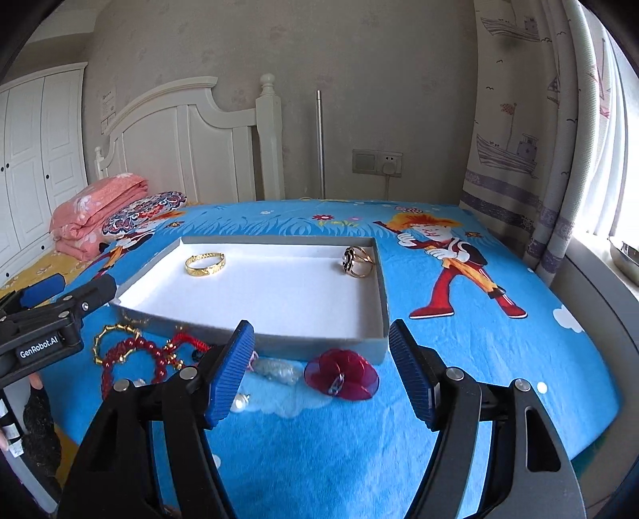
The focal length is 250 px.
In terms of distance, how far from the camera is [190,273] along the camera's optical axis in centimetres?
29.0

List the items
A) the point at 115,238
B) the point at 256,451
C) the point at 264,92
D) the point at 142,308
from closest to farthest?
the point at 256,451 → the point at 142,308 → the point at 115,238 → the point at 264,92

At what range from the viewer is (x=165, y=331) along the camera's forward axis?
0.192 m

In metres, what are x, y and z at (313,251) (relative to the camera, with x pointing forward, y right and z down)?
(0.317, -0.010, -0.016)

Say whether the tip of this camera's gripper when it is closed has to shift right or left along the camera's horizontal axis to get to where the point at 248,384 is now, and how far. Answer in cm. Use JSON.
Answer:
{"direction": "left", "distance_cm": 5.6}

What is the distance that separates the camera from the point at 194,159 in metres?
0.911

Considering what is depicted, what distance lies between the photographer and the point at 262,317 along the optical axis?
22.7 cm

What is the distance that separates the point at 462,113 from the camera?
61.1 cm

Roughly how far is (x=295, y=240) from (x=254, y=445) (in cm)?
24.4

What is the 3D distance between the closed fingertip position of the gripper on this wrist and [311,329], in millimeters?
87

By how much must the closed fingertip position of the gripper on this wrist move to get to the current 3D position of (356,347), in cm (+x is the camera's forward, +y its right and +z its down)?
(3.6, 2.3, 2.2)

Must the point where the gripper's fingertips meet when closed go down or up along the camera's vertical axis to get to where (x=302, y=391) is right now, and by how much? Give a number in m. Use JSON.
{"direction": "down", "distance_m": 0.055}

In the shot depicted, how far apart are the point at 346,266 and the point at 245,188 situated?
2.558 ft

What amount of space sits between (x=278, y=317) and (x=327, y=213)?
0.301 meters

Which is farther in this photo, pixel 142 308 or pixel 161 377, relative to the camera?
pixel 142 308

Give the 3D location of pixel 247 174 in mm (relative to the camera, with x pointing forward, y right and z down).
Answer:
(888, -288, -350)

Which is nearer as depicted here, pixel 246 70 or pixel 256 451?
pixel 256 451

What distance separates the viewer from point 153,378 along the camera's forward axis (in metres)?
0.156

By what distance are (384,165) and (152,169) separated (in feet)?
3.695

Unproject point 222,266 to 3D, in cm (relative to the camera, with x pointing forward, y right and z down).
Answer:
(30.5, -12.9, 0.4)

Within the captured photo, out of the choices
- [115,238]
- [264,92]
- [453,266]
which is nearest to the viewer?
[453,266]

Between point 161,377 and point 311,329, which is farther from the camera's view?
point 311,329

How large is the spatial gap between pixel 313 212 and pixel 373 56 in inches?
25.08

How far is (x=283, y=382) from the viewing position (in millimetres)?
162

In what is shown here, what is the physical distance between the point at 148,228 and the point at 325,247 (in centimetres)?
42.5

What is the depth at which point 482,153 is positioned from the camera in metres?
0.465

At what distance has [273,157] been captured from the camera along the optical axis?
810 mm
